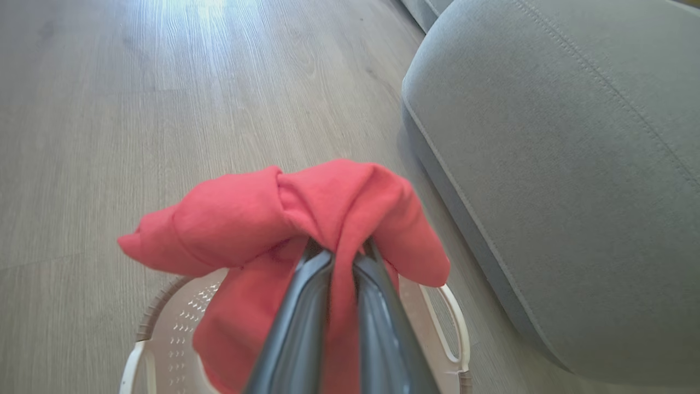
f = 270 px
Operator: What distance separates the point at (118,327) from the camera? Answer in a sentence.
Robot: Measured from the camera, the point at (118,327) is 0.33 m away.
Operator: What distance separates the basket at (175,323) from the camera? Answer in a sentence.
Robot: Measured from the camera, the basket at (175,323) is 0.26 m away.
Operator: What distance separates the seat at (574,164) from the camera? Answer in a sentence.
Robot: Measured from the camera, the seat at (574,164) is 0.28 m away.
